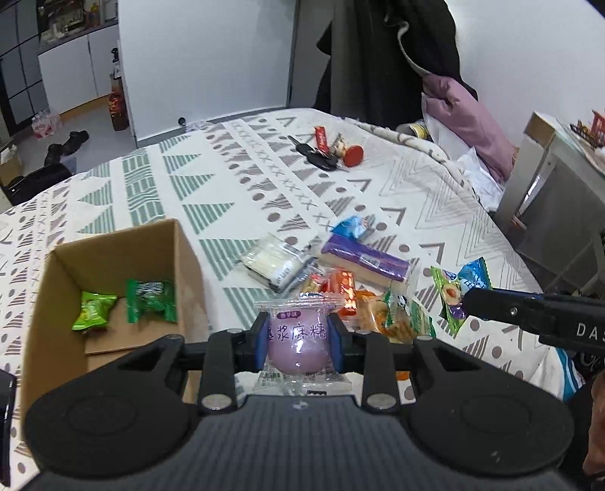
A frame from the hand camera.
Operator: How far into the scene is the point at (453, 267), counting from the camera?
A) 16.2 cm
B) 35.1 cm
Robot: B) 35.1 cm
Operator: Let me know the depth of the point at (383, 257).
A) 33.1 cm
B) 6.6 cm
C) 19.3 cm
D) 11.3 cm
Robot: A) 33.1 cm
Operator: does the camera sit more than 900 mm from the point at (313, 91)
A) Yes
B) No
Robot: A) Yes
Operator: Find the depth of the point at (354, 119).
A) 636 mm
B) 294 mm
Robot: A) 636 mm
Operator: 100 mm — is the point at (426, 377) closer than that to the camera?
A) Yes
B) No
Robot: A) Yes
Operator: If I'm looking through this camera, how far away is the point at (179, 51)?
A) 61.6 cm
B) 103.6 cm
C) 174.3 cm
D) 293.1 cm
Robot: B) 103.6 cm
